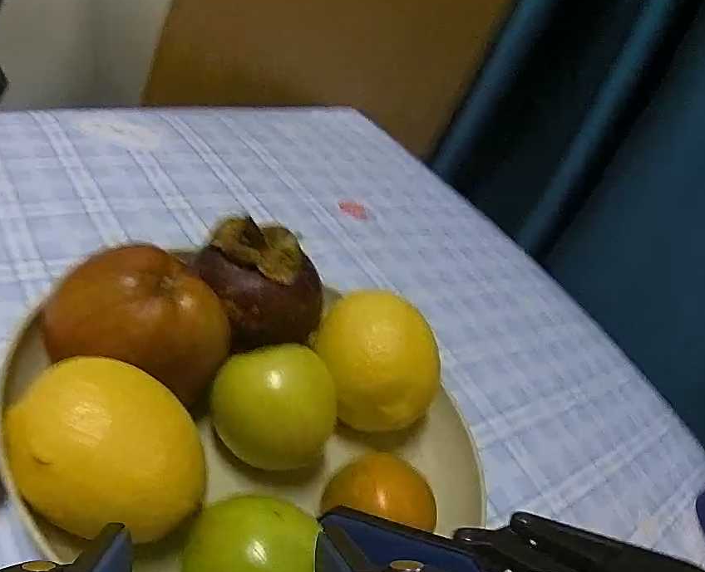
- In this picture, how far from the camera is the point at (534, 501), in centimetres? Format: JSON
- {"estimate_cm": 29.1}
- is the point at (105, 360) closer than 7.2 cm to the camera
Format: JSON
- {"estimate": false}
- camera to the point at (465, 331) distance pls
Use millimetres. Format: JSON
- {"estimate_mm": 381}
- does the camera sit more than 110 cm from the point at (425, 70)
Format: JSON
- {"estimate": false}
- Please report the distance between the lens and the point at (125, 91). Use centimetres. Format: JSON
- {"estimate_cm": 116.3}
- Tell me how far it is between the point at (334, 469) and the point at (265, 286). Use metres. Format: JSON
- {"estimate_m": 0.078}
